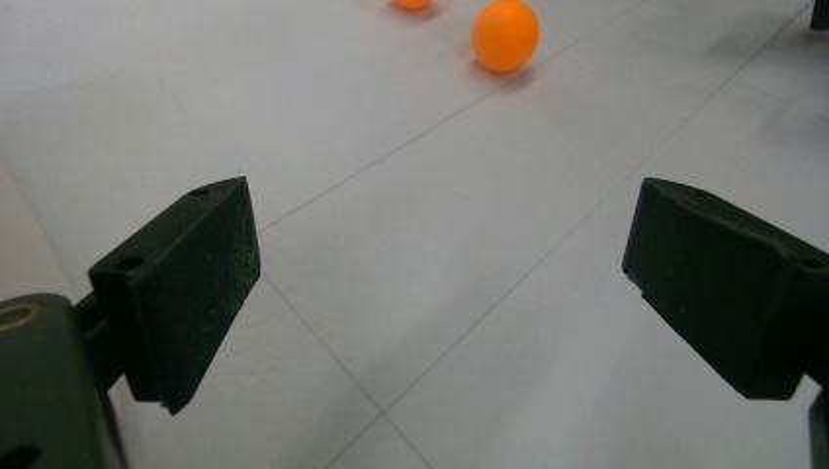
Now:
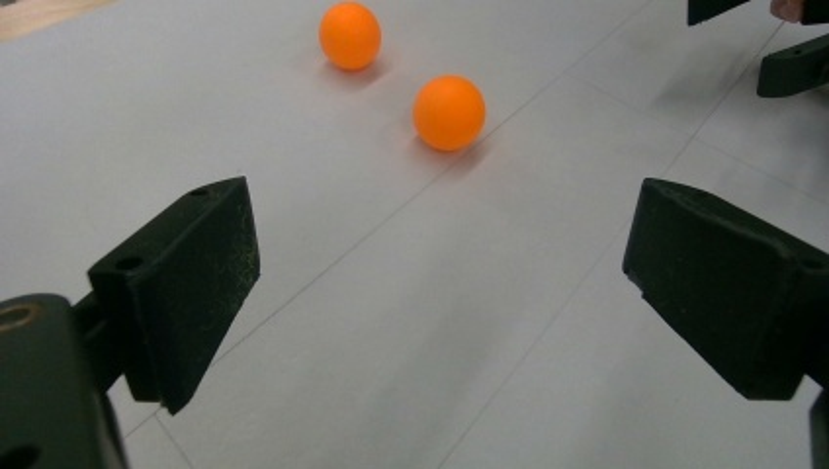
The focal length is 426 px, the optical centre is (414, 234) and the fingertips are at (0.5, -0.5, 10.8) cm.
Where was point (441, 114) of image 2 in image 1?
[499, 33]
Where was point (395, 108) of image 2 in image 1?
[452, 41]
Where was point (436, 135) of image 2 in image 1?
[493, 55]
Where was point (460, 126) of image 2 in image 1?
[516, 46]
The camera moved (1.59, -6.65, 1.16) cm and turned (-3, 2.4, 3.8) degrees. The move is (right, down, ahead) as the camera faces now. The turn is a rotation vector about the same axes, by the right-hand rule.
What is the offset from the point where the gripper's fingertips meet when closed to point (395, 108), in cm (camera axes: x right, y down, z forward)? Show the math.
Match in image 1: (452, 41)
Lens distortion: small
Without the rotation = (452, 41) rotated by (3, -2.4, -3.8) degrees = (421, 12)
Disparity in y = 12 − 108 = -96 px
Pixels from centre = 12 − 234 = -222 px
Depth = (focal length × move down − pixels from centre × move ahead) ÷ disparity = (426 × (-6.65) − (-222) × 1.16) ÷ (-96) = (-2832.9 − (-257.52)) ÷ (-96) = -2575.38 ÷ (-96) = 26.8 cm
Right of the camera = (x − centre x) × depth ÷ focal length = (395 − 414) × 26.8 ÷ 426 = -1.2 cm
Down from the camera = (y − centre y) × depth ÷ focal length = (108 − 234) × 26.8 ÷ 426 = -7.9 cm
From the fingertips = (right, down, depth) − fingertips = (-1.2, -7.9, 26.8) − (0.5, -0.5, 10.8) = (-1.7, -7.4, 16.0) cm
Is that point where the fingertips would close? no
